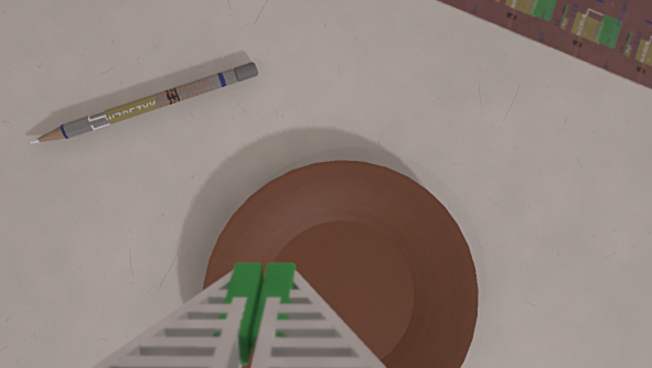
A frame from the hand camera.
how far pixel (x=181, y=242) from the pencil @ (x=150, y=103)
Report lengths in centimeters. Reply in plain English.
roughly 8.1 centimeters

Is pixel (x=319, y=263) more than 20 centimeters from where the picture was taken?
yes

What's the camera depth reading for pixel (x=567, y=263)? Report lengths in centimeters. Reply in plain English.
About 37.8 centimeters.

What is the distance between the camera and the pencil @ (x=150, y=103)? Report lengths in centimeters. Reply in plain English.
Looks like 33.3 centimeters.

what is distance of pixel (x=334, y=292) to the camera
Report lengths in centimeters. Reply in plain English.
About 34.9 centimeters from the camera.

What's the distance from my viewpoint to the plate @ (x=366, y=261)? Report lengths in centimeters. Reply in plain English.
35.3 centimeters, roughly.

